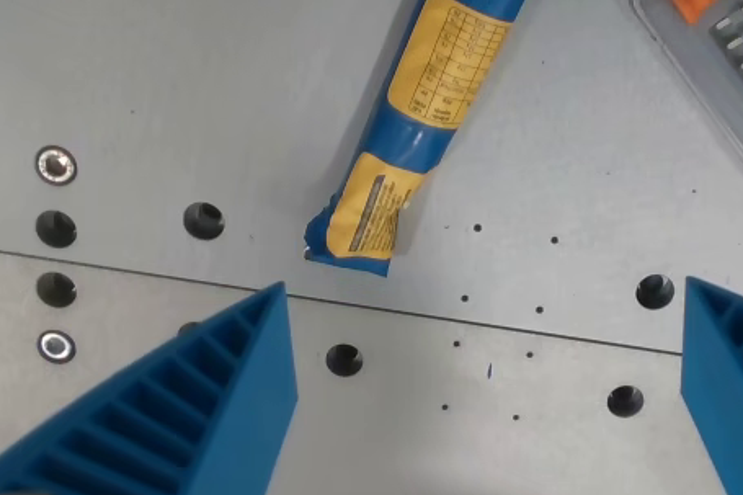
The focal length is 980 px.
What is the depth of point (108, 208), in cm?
44.6
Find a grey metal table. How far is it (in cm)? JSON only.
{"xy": [164, 40], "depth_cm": 41.4}
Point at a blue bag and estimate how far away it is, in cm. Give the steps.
Pixel: (425, 97)
Edges: (385, 88), (460, 124)
Apparent span = √((460 - 385)² + (124 - 88)²) = 83 px
True span ≈ 3.3 cm
Depth = focal length × true span / apparent span = 980 × 3.3 / 83 = 39.0 cm
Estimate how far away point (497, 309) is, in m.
0.473
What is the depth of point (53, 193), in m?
0.443
